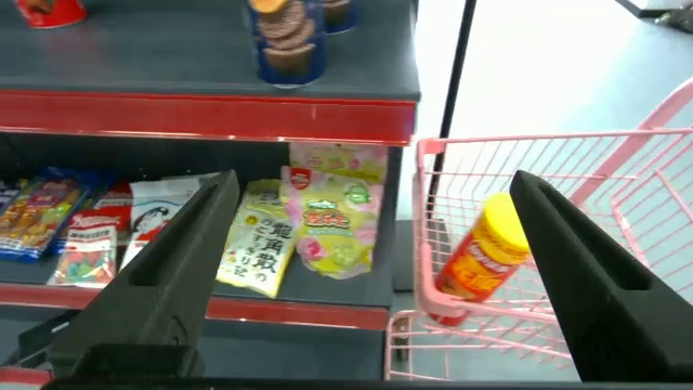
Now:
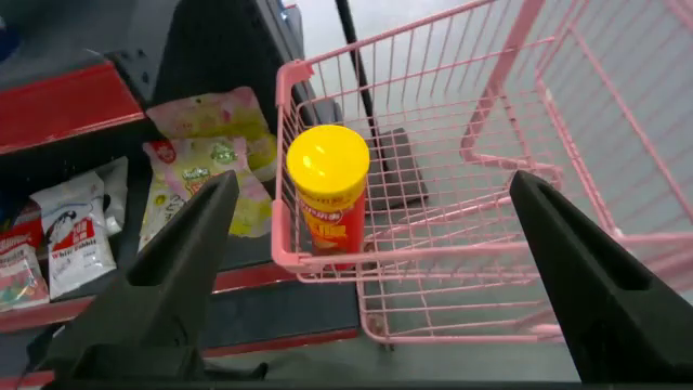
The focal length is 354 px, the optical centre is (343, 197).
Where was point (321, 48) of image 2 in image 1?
hidden
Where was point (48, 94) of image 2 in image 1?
[353, 111]
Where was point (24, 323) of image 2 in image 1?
[76, 304]
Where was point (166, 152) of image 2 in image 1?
[301, 179]
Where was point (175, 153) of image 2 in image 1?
[309, 182]
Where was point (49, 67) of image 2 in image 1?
[367, 93]
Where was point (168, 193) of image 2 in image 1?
[261, 216]
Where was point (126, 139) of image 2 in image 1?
[232, 158]
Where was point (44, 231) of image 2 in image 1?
[133, 219]
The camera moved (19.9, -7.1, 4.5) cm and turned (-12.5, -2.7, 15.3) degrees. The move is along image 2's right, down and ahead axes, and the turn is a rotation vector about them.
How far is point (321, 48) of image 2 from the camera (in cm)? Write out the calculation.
Match in image 1: hidden, so can't triangulate
Depth by eye ≈ 161.7 cm
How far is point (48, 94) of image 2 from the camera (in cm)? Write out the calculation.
Match in image 1: (353, 111)
Lens distortion: small
Corrected for the turn = (353, 111) rotated by (12.5, 2.7, -15.3) degrees = (335, 22)
Shift in x = 335 - 48 = 287 px
Pixels from centre = 335 - 343 = -8 px
Depth = (focal length × move right - pixels from centre × move ahead) / shift = (354 × 19.9 - (-8) × 4.5) / 287 = (7044.6 - (-36)) / 287 = 7080.6 / 287 = 24.7 cm
